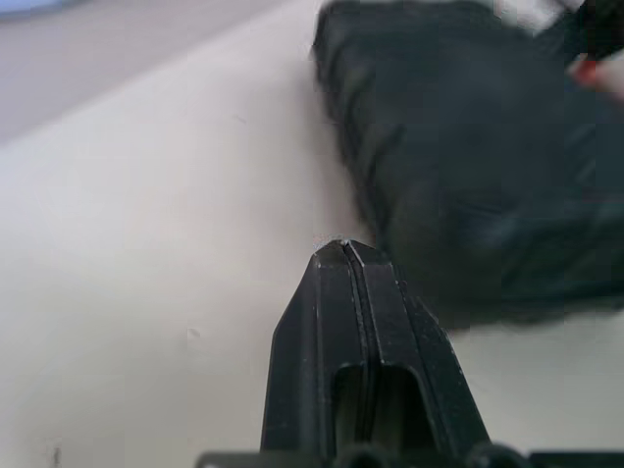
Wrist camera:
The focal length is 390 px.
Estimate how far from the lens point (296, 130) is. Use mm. 227 mm
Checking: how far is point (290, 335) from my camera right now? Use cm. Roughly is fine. 6 cm
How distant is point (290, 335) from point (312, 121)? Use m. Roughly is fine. 0.19 m
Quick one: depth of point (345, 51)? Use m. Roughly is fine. 0.20 m
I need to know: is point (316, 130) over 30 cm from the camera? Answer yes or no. no
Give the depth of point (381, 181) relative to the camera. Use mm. 141 mm
